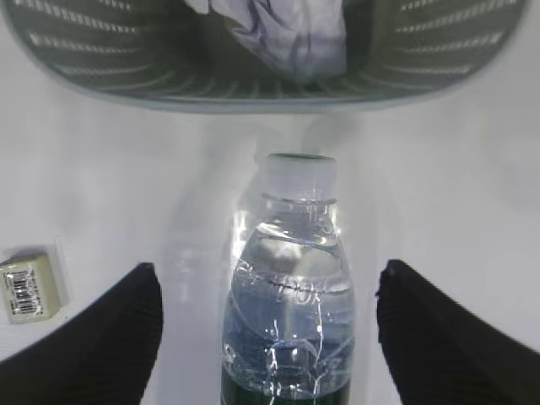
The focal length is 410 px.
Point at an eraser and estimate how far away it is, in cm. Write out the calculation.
Pixel: (29, 288)
Edges: (20, 257), (36, 320)
Apparent size = √((36 − 20)² + (320 − 257)²) = 65 px
Actual size ≈ 3.3 cm
Distance from the camera = focal length × actual size ÷ apparent size = 410 × 3.3 ÷ 65 = 20.8 cm
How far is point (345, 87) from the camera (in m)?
0.174
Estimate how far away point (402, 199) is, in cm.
21.6
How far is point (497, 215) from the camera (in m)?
0.218
